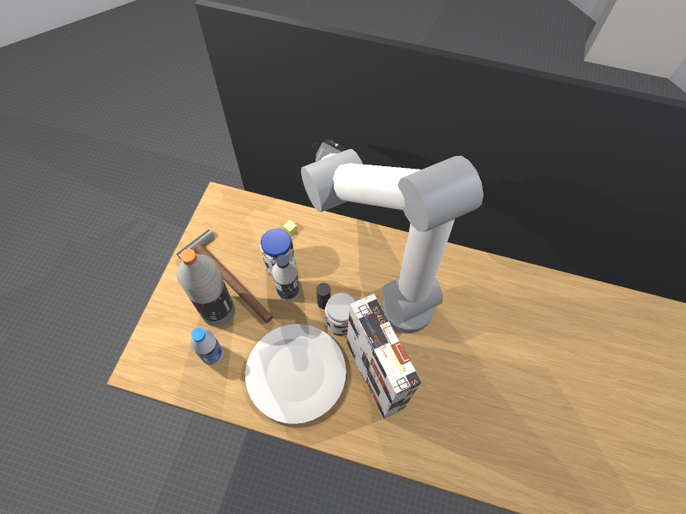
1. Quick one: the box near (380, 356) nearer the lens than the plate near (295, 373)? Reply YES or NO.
YES.
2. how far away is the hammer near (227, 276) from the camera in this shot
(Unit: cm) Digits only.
133
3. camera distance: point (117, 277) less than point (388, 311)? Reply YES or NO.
NO.
